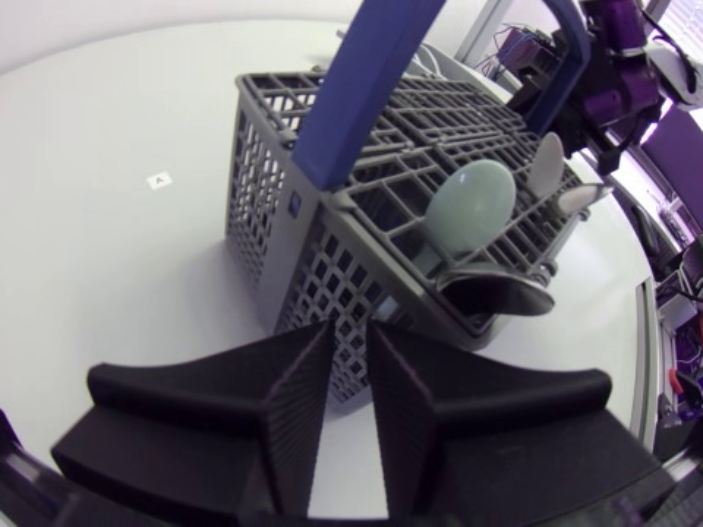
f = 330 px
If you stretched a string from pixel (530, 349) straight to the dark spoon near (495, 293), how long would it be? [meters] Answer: 0.212
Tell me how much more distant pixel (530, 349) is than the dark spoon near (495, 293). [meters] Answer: 0.164
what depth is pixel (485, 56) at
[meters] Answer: 1.285
